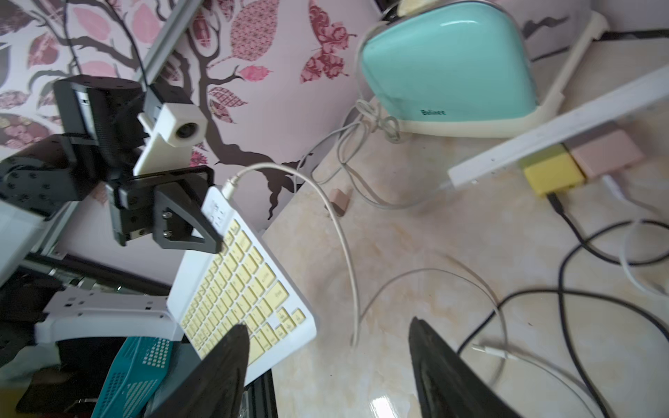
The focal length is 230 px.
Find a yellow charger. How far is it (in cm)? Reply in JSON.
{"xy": [551, 170], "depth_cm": 26.1}
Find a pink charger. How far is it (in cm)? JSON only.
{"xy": [602, 142], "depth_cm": 24.0}
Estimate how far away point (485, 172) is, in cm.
30.3
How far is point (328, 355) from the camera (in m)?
0.374
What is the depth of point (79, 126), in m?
0.248
